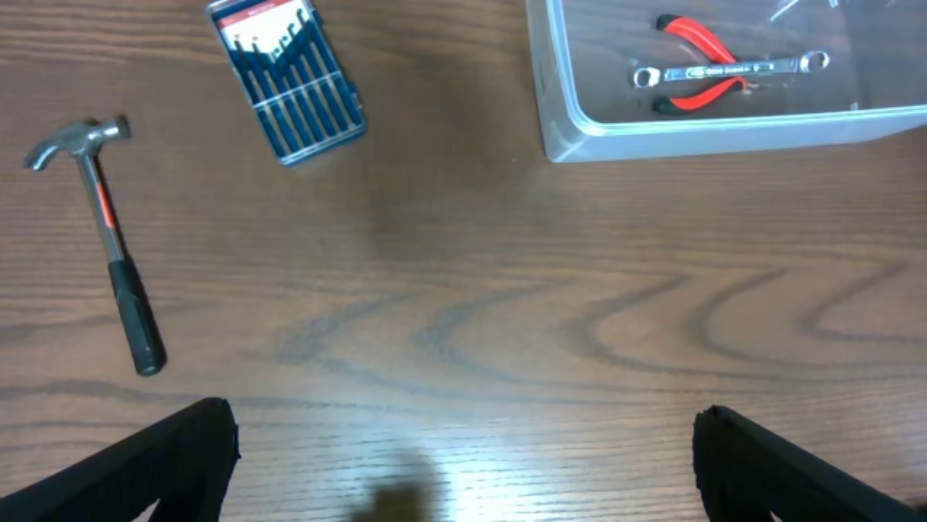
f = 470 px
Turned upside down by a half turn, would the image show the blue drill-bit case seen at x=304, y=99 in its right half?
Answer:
yes
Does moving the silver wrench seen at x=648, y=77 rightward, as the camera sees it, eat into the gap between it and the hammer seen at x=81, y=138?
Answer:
no
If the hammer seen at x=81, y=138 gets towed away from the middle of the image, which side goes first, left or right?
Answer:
left
